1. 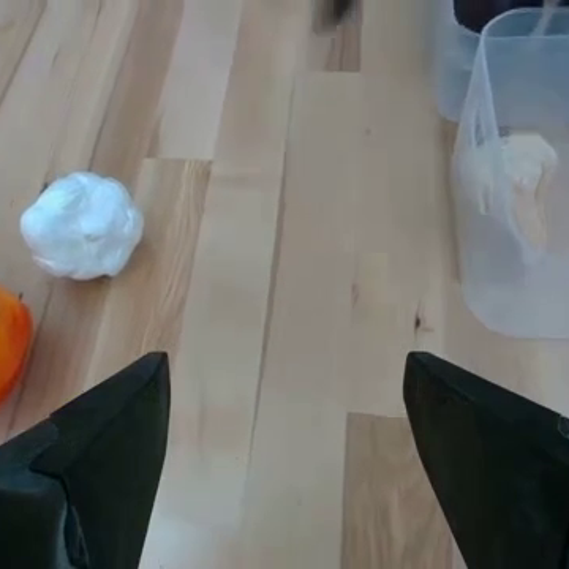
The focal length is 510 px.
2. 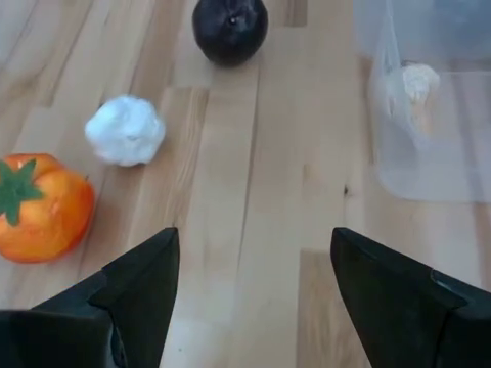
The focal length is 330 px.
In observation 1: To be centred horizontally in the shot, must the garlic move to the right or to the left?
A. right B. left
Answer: A. right
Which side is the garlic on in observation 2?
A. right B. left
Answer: B. left
